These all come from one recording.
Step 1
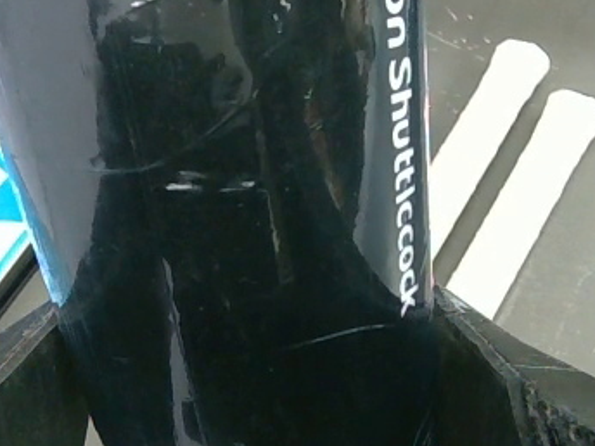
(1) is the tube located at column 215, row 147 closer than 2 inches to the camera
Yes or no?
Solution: No.
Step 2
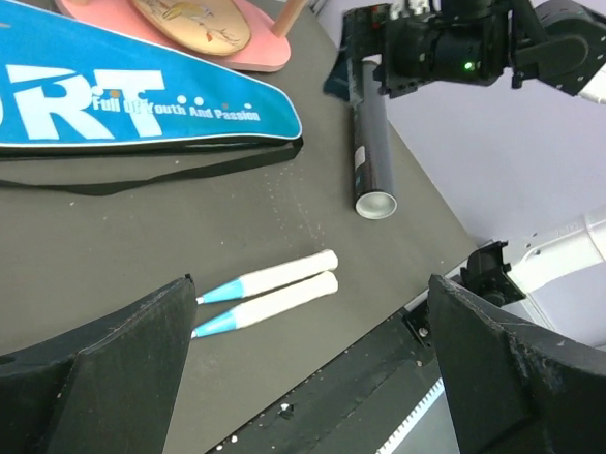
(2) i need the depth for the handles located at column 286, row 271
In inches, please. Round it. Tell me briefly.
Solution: About 20 inches.
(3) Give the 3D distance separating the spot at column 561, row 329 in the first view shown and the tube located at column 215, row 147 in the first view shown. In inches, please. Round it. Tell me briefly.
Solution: Best guess: 12 inches.
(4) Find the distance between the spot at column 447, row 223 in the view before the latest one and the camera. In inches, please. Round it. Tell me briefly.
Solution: Close to 14 inches.
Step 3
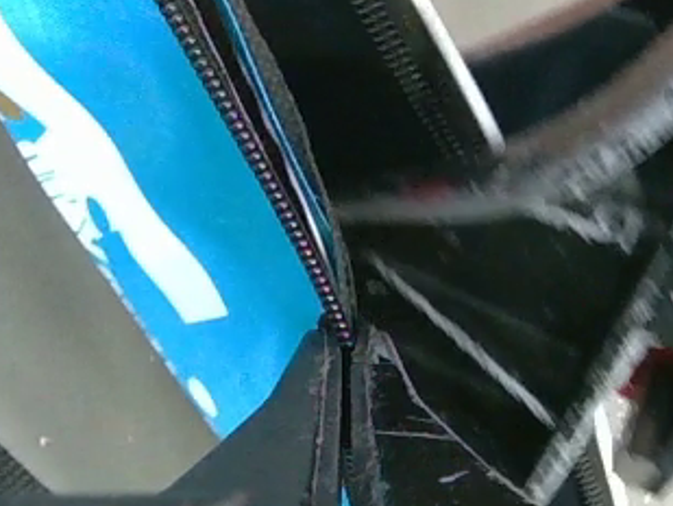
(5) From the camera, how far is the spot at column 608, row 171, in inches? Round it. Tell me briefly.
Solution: It's roughly 5 inches from the lens.
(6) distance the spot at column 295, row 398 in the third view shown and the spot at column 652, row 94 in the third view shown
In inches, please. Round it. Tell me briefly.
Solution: Best guess: 2 inches.
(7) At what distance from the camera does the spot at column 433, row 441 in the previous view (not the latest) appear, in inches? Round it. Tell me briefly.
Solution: Approximately 20 inches.
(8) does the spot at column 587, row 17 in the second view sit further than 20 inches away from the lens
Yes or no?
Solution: No.
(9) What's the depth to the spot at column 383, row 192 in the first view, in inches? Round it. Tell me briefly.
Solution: Depth: 4 inches.
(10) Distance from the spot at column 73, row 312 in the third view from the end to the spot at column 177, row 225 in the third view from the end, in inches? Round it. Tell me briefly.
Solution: About 1 inch, straight-line.
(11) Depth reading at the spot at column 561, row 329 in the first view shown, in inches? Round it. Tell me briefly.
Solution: It's 13 inches away.
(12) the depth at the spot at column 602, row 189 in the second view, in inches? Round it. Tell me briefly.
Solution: I'd estimate 29 inches.
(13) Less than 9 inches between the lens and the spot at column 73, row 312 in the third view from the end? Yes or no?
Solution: Yes.
